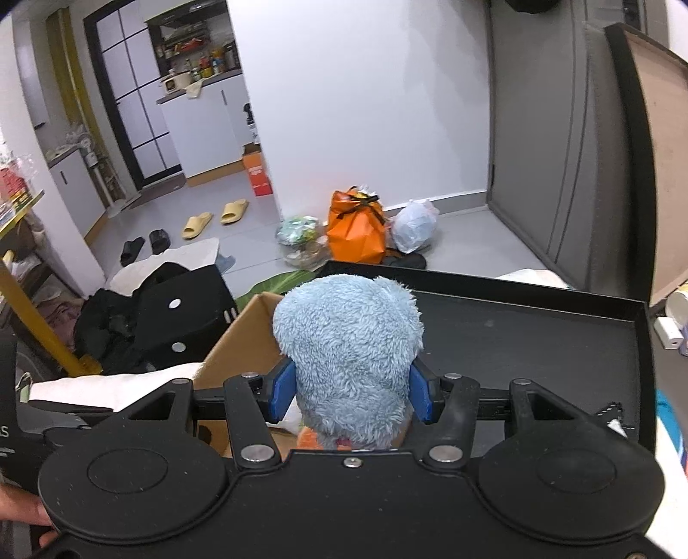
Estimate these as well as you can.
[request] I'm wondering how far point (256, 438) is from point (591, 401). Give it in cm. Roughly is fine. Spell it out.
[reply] Thirty-two centimetres.
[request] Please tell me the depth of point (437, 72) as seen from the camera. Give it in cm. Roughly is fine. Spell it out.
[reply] Ninety-eight centimetres.
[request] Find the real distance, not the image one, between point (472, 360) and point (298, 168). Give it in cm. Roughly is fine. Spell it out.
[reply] One hundred three centimetres.
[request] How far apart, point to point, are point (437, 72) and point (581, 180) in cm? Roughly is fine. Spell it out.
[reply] Sixty-five centimetres.
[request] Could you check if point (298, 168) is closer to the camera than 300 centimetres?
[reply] Yep.
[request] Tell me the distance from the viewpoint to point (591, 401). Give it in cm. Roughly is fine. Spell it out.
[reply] Twenty-four centimetres.
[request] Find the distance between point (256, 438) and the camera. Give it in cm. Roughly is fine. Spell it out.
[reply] Six centimetres.
